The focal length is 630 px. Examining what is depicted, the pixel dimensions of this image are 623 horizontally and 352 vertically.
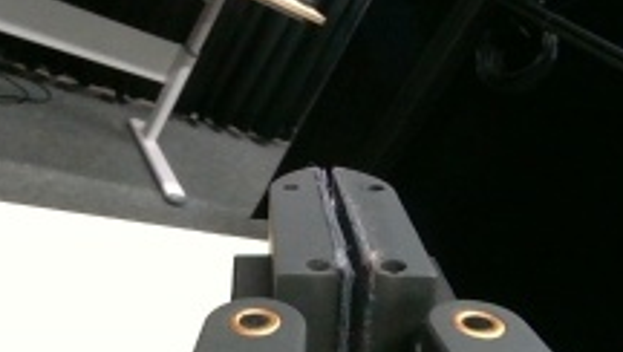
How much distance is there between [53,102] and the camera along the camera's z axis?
2.205m

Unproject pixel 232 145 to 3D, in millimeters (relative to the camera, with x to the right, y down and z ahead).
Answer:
(-353, -133, 2749)

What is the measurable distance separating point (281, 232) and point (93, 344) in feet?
1.136

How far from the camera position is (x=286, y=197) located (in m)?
0.109

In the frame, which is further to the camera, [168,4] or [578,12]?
[168,4]

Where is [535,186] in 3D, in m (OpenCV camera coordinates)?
(0.558, 0.026, 1.611)

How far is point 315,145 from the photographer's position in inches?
69.97

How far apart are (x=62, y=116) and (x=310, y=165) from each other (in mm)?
947

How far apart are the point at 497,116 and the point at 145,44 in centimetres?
116.2

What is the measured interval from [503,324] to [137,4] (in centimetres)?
230.7

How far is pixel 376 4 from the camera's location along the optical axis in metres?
1.609

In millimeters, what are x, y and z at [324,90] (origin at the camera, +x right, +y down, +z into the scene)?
(32, -228, 1690)

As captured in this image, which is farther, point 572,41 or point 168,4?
point 168,4

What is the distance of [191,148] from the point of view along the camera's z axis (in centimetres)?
247.9

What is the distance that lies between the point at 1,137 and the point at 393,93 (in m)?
1.171

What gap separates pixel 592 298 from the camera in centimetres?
146.7

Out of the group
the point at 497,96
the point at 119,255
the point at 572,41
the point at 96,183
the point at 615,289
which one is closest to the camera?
the point at 119,255

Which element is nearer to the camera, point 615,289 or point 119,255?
point 119,255

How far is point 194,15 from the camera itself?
2.334 m

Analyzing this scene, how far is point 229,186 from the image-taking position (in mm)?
2363

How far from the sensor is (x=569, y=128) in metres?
1.564

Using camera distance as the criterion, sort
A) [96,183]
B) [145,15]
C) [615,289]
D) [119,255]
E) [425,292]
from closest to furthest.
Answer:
[425,292] → [119,255] → [615,289] → [96,183] → [145,15]

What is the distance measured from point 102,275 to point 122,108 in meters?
2.137
